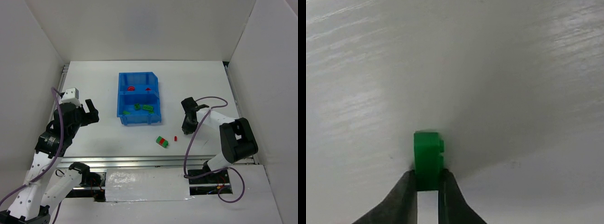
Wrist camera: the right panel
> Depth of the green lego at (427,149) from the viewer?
0.134 meters
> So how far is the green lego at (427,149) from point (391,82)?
0.029 meters
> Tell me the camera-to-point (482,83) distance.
0.124 meters
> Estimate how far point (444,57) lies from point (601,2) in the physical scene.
0.050 meters
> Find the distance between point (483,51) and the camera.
0.118 meters
